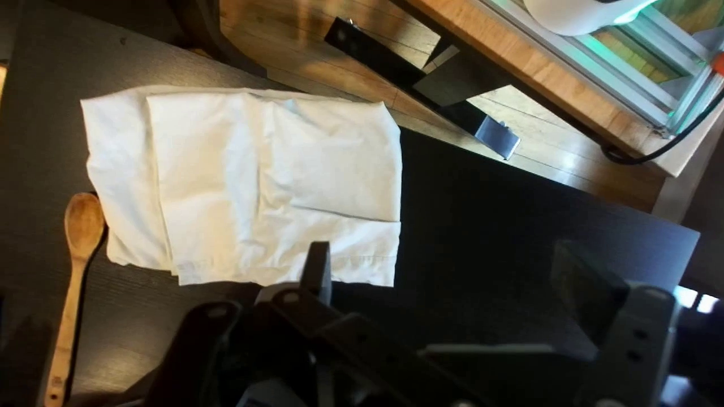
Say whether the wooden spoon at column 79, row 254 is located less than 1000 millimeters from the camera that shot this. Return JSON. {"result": true}
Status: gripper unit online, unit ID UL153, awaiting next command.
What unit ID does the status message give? UL153
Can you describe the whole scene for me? A folded pale cloth lies on a dark tabletop, with a spoon to its left. Dark gripper parts show along the bottom of the view. At the upper right there is another surface with a wooden edge and metal rails, and a wooden floor shows between the two.
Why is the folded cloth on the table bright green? The folded cloth isn't green; it is white or cream.
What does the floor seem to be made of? The floor looks like it is made of wooden boards.
